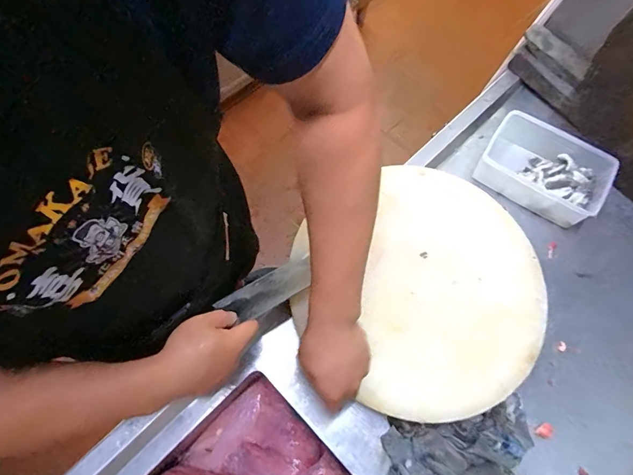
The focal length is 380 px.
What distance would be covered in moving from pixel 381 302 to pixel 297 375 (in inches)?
6.64

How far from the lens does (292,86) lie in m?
0.33

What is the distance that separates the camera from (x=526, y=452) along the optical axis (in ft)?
1.76

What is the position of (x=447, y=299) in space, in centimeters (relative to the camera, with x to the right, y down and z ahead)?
(19.9, 9.4, 57.6)

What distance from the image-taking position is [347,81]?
32.1cm

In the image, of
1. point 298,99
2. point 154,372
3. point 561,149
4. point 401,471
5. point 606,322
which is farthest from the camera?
point 561,149

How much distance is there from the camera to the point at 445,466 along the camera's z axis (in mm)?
480

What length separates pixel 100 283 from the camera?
0.31 meters

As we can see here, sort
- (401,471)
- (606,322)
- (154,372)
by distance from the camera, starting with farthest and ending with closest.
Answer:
(606,322) → (401,471) → (154,372)

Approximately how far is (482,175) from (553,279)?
0.21 m

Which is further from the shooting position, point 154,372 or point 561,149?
point 561,149

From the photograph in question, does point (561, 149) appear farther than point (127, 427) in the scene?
Yes

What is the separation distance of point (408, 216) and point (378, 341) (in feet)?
0.68

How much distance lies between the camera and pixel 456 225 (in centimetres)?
61.0

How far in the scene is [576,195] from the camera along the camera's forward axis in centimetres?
65.8

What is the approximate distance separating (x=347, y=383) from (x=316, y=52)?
1.146ft

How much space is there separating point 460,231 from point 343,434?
35.6 centimetres

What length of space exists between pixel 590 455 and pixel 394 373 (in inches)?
11.94

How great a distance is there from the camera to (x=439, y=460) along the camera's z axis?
1.585ft

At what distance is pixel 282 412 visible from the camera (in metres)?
0.63

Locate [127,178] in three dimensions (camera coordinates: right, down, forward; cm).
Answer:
(-14.4, -4.5, 28.3)

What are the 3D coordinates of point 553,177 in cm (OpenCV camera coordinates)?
(42.2, -10.7, 68.1)
